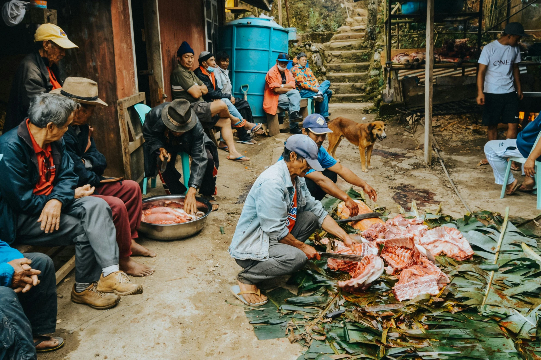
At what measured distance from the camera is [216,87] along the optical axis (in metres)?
8.46

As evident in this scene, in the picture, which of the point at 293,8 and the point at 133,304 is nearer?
the point at 133,304

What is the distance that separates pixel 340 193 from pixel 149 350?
2.34m

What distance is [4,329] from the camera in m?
2.37

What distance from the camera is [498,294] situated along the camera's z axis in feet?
10.9

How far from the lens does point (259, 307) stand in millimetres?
3514

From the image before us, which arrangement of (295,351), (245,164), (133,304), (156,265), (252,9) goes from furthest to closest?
(252,9) > (245,164) > (156,265) > (133,304) > (295,351)

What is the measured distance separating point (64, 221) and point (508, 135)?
655cm

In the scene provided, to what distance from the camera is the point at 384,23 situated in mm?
12437

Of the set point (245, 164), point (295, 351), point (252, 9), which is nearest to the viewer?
point (295, 351)

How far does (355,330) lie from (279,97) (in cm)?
778

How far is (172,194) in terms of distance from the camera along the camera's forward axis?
17.7 feet

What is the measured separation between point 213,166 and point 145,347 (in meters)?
2.72

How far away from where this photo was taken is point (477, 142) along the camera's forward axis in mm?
8956

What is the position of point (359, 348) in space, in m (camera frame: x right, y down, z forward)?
(0.57, 1.08, 2.86)

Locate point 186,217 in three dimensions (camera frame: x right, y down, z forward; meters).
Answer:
(-0.87, 0.39, 4.72)

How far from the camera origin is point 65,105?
10.7 ft

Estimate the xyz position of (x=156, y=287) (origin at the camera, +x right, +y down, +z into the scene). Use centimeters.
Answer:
(-96, 90, 383)

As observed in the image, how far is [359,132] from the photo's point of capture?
7.64 metres

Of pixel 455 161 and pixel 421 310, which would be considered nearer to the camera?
pixel 421 310

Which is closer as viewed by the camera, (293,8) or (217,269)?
(217,269)

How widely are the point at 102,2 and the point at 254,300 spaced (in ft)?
11.7

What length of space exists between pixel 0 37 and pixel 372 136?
5.43m
